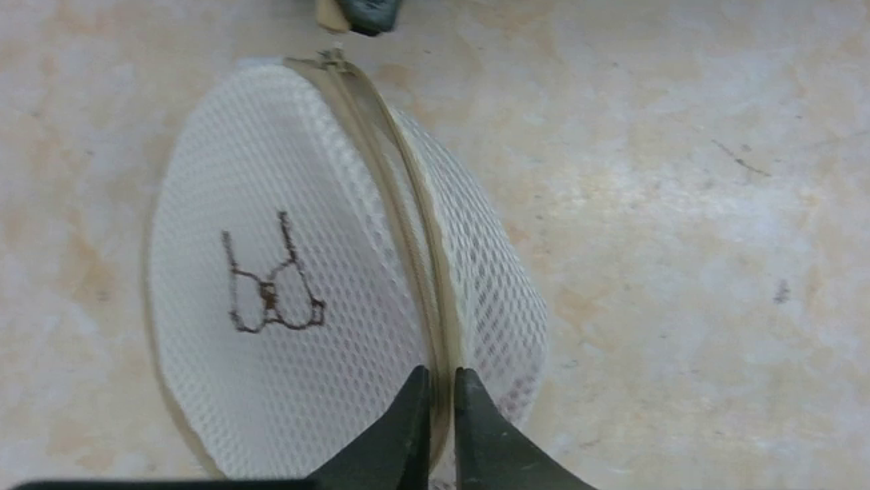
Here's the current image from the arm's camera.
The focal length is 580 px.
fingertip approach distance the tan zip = 8 cm
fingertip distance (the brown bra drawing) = 7 cm
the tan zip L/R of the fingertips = left
